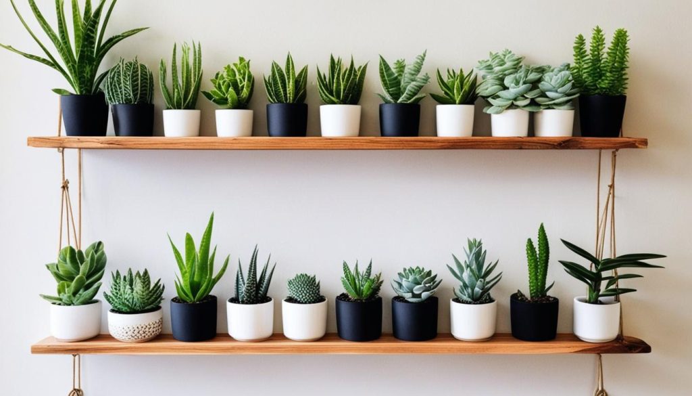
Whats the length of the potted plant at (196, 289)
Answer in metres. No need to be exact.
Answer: 0.2 m
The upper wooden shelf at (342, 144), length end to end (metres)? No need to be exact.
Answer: 1.0 m
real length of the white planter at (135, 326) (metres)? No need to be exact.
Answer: 0.1 m
